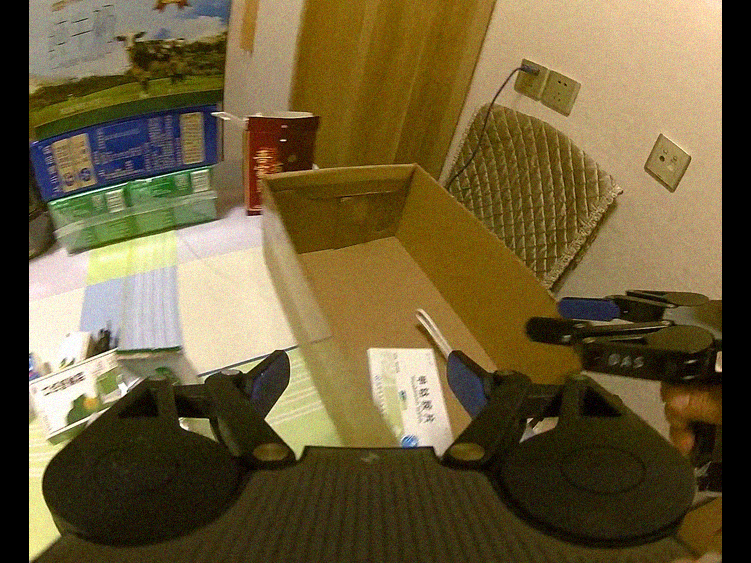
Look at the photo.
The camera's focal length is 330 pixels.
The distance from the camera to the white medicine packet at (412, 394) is 32.9 centimetres.
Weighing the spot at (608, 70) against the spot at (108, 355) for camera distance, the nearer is the spot at (108, 355).
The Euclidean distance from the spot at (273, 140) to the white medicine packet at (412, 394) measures 36.3 centimetres.
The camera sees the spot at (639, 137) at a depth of 45.4 centimetres.
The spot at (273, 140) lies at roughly 40.9 centimetres from the camera.
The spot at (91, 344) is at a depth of 25.7 centimetres.
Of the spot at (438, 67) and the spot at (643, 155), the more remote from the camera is the spot at (438, 67).
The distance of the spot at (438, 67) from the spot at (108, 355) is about 81.4 centimetres.
